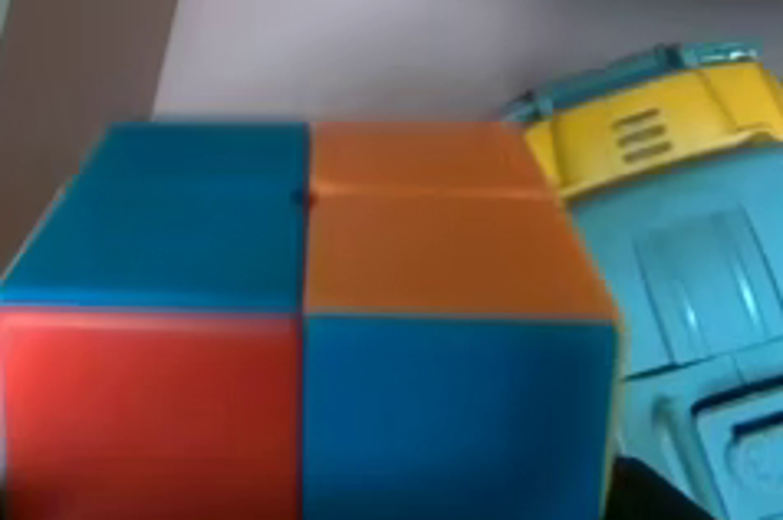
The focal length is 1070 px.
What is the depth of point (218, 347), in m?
0.084
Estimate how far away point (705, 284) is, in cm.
16.5
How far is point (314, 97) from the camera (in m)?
0.248
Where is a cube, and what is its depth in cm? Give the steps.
Position in the image: (146, 396)
Opposite edges: (3, 439), (299, 443)
Size in the image = √((299 − 3)² + (443 − 439)²) = 296 px
Real size ≈ 2.4 cm
Depth = focal length × real size ÷ size in the image = 1070 × 2.4 ÷ 296 = 8.7 cm
